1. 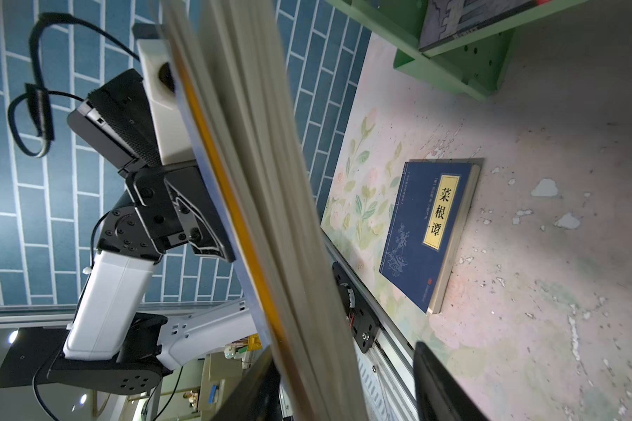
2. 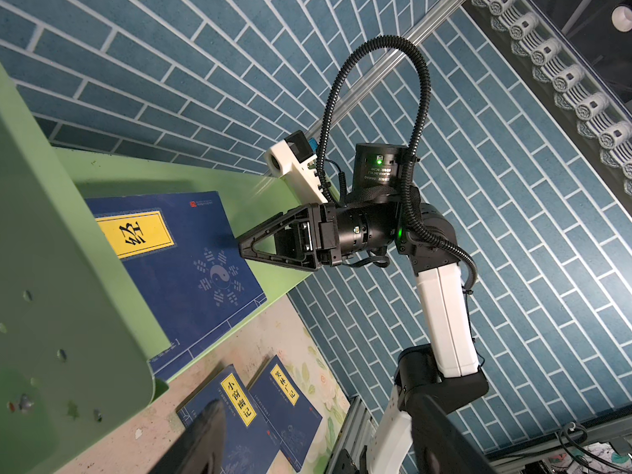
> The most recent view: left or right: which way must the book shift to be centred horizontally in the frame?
Right.
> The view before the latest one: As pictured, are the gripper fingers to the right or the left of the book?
Left.
